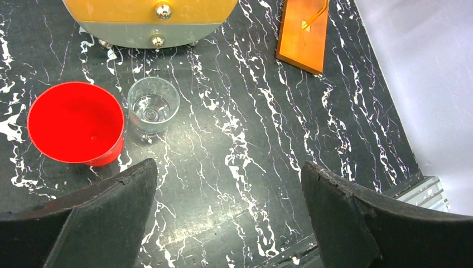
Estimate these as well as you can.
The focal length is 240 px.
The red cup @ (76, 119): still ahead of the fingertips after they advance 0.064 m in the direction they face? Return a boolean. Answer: true
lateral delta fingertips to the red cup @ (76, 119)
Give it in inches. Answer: Something like 7.6 in to the left.
